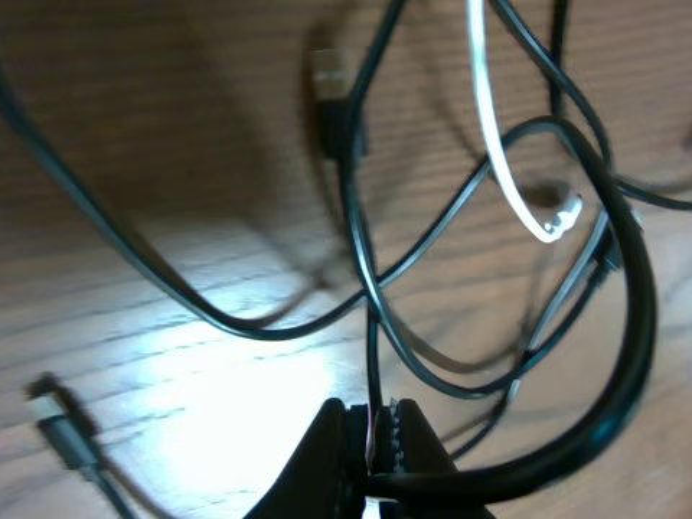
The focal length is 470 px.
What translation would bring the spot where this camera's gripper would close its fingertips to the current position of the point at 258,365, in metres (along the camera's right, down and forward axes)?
(-0.032, -0.001, 0.052)

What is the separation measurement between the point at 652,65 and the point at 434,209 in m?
0.108

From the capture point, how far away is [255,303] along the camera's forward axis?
142 millimetres

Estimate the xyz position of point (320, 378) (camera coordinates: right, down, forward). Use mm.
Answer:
(-8, 40, 157)

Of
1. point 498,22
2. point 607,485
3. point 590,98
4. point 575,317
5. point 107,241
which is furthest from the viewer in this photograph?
point 607,485

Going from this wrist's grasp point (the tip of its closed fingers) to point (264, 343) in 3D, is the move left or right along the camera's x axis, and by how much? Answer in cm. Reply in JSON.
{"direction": "left", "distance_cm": 3.0}

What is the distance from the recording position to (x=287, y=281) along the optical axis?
14.4 cm

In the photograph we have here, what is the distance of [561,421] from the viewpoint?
20.7 centimetres

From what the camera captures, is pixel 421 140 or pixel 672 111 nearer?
pixel 421 140

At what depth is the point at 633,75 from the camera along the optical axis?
0.565 ft

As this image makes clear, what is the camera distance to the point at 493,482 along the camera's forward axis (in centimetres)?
5.9

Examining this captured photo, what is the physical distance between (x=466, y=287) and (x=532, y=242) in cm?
3.3

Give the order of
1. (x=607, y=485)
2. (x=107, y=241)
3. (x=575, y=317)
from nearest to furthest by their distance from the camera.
(x=107, y=241) < (x=575, y=317) < (x=607, y=485)

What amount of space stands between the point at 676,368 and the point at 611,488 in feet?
0.235

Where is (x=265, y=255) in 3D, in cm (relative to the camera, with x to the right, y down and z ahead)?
(-2.3, -0.1, 14.0)

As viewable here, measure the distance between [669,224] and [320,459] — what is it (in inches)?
8.02

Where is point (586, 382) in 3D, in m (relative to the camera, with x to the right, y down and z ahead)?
(0.110, 0.056, 0.207)

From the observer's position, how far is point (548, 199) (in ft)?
0.565

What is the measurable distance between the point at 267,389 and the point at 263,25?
0.349 feet

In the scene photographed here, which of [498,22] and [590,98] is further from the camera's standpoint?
[590,98]

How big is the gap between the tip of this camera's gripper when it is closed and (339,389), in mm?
67

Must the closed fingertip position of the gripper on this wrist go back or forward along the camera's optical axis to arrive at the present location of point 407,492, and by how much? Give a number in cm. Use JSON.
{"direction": "back", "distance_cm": 3.3}

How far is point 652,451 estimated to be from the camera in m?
0.242

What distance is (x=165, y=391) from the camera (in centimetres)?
13.9

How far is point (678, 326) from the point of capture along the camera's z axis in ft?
0.730

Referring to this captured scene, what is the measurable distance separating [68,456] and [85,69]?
10.1 cm

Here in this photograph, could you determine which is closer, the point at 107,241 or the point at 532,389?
the point at 107,241
